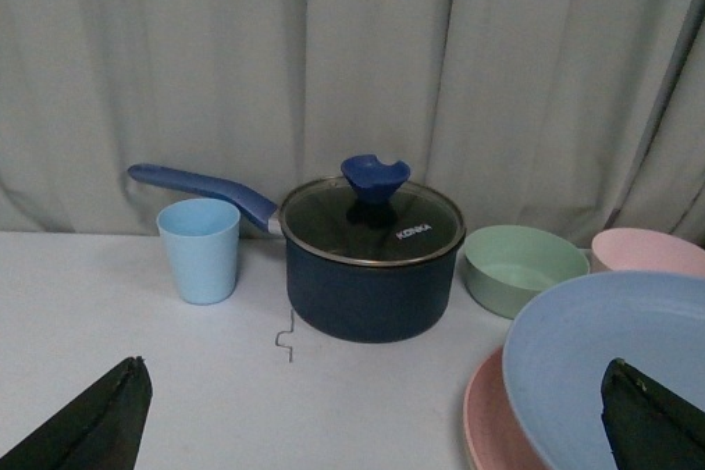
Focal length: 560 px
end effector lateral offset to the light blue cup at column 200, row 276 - left: 4.5 in
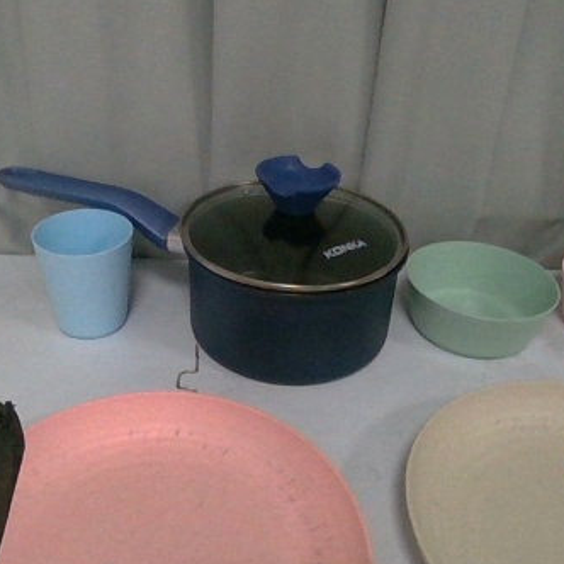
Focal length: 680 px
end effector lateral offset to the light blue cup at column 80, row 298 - left: 4.6 in
